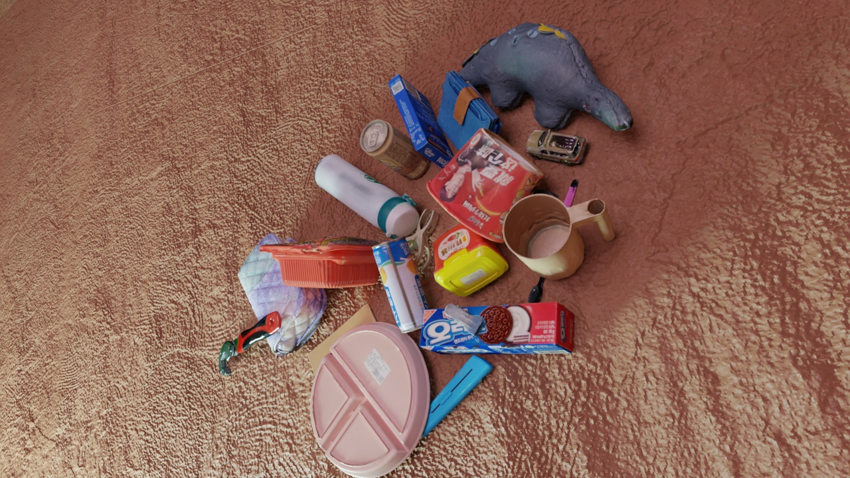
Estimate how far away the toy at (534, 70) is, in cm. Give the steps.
Opposite edges: (517, 25), (622, 130)
Physical span ≈ 21.4 cm
Span in the image = √((622 - 517)² + (130 - 25)²) = 148 px
Focal length ≈ 610 px
Depth = focal length × physical span / span in the image = 610 × 21.4 / 148 = 88.2 cm
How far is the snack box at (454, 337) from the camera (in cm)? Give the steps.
Opposite edges: (421, 327), (574, 327)
Physical span ≈ 20.4 cm
Span in the image = 574 - 421 = 153 px
Depth = focal length × physical span / span in the image = 610 × 20.4 / 153 = 81.3 cm
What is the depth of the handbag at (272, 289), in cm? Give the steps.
Opposite edges: (258, 243), (307, 340)
Physical span ≈ 19.1 cm
Span in the image = √((307 - 258)² + (340 - 243)²) = 109 px
Depth = focal length × physical span / span in the image = 610 × 19.1 / 109 = 106.9 cm
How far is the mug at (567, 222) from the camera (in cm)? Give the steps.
Opposite edges: (503, 236), (615, 236)
Physical span ≈ 14.0 cm
Span in the image = 615 - 503 = 112 px
Depth = focal length × physical span / span in the image = 610 × 14.0 / 112 = 76.2 cm
